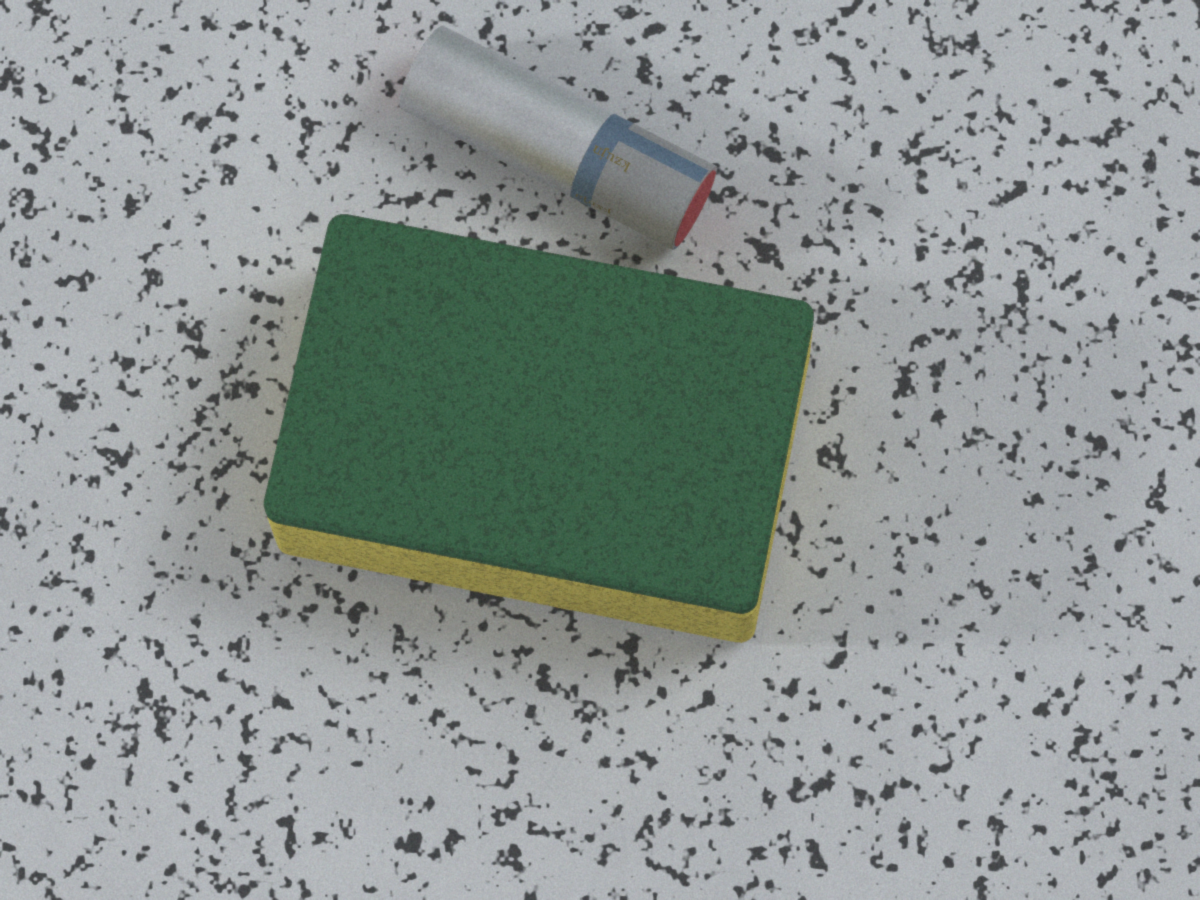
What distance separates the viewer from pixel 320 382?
3.010ft

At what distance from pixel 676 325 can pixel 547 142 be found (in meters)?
0.057

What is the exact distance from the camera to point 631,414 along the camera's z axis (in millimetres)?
914

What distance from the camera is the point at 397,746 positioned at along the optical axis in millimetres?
931

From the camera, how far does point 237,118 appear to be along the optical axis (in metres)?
0.970

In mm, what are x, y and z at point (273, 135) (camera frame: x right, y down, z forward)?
(-74, -71, 969)

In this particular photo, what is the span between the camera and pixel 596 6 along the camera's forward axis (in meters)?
0.976

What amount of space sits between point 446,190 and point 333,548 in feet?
0.300

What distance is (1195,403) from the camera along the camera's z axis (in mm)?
949

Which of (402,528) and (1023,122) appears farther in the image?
(1023,122)

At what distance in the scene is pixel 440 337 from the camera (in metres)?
0.920

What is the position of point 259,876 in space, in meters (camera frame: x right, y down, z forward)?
(-0.073, 0.092, 0.924)

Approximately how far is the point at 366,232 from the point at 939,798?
174 mm

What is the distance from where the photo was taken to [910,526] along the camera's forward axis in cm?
94.2

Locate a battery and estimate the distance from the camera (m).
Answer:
[557,137], 0.946 m

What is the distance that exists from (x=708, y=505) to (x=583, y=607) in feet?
0.136
